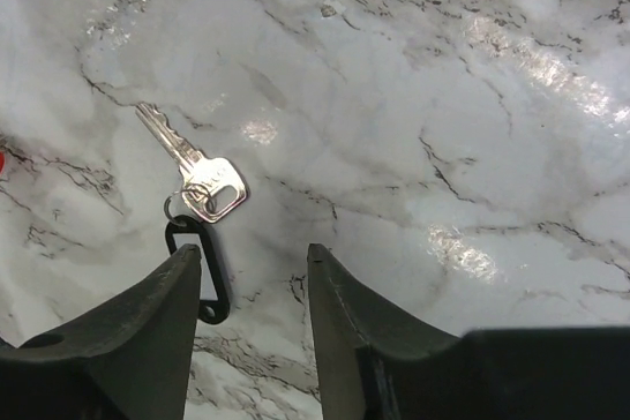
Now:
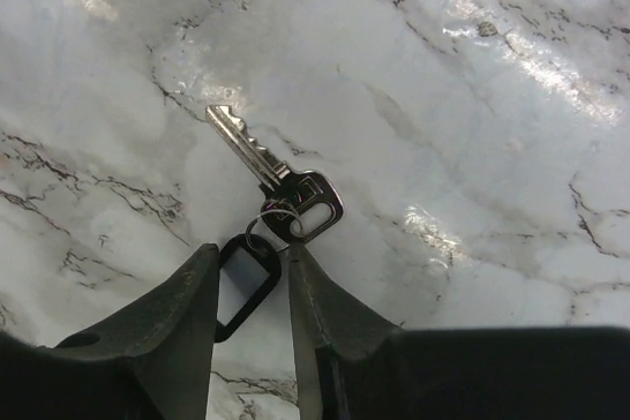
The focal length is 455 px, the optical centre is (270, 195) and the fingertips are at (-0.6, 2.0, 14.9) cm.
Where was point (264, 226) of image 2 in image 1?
[184, 203]
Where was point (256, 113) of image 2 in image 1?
[162, 96]
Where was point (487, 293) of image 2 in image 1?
[370, 243]
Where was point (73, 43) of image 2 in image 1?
[21, 49]
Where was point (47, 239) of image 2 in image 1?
[14, 216]
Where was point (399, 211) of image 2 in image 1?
[284, 172]
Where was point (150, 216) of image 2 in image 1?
[90, 190]
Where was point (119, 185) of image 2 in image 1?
[64, 164]
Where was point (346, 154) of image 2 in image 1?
[234, 124]
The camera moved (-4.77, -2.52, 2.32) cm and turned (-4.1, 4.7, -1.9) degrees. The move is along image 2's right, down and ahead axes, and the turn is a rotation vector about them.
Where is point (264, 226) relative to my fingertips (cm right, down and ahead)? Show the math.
Match in image 1: (184, 203)
Lens distortion: small
Without the rotation = (184, 203) rotated by (4.1, -4.7, 1.9) degrees = (145, 167)
Disparity in x = 145 − 264 = -119 px
Pixels from centre = 145 − 270 = -125 px
Depth = (focal length × move right − pixels from centre × move ahead) ÷ disparity = (455 × (-4.77) − (-125) × 2.32) ÷ (-119) = (-2170.35 − (-290)) ÷ (-119) = -1880.35 ÷ (-119) = 15.8 cm
Right of the camera = (x − centre x) × depth ÷ focal length = (264 − 270) × 15.8 ÷ 455 = -0.2 cm
Down from the camera = (y − centre y) × depth ÷ focal length = (226 − 195) × 15.8 ÷ 455 = 1.1 cm
From the fingertips = (right, down, depth) − fingertips = (-0.2, 1.1, 15.8) − (-0.6, 2.0, 14.9) = (0.4, -0.9, 0.9) cm
Between the fingers? maybe
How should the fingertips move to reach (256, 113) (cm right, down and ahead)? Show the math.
Match in image 1: (162, 96)
Lens distortion: small
Without the rotation = (162, 96) rotated by (4.1, -4.7, 1.9) degrees = (123, 54)
Disparity in x = 123 − 256 = -133 px
Pixels from centre = 123 − 270 = -147 px
Depth = (focal length × move right − pixels from centre × move ahead) ÷ disparity = (455 × (-4.77) − (-147) × 2.32) ÷ (-133) = (-2170.35 − (-341.04)) ÷ (-133) = -1829.31 ÷ (-133) = 13.8 cm
Right of the camera = (x − centre x) × depth ÷ focal length = (256 − 270) × 13.8 ÷ 455 = -0.4 cm
Down from the camera = (y − centre y) × depth ÷ focal length = (113 − 195) × 13.8 ÷ 455 = -2.5 cm
From the fingertips = (right, down, depth) − fingertips = (-0.4, -2.5, 13.8) − (-0.6, 2.0, 14.9) = (0.2, -4.5, -1.1) cm
Between the fingers? no
